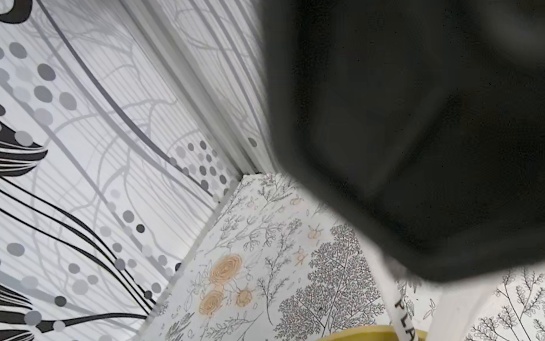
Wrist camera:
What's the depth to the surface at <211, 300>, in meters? 0.435 meters.
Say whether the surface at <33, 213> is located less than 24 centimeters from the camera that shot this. No.
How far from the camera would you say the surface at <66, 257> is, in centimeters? 45.4 centimeters.
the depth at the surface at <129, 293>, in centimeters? 48.9 centimeters.
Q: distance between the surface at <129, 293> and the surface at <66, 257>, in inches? 2.8 inches.
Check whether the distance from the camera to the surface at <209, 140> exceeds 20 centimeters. Yes.
